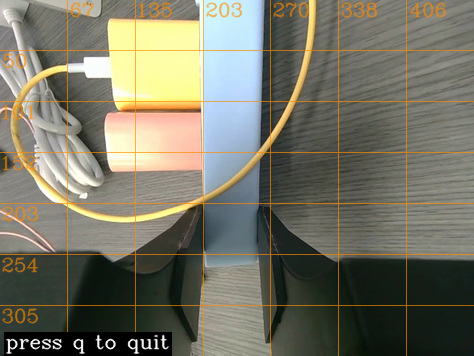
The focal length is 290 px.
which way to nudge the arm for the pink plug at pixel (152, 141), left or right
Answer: Left!
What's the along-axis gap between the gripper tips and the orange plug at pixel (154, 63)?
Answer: 0.044 m more.
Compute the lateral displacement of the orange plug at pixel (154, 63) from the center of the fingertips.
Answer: 0.036 m to the left, more or less.
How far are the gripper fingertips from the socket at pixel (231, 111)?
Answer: About 0.052 m.
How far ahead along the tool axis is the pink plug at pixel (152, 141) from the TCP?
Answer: That'd be 0.018 m.
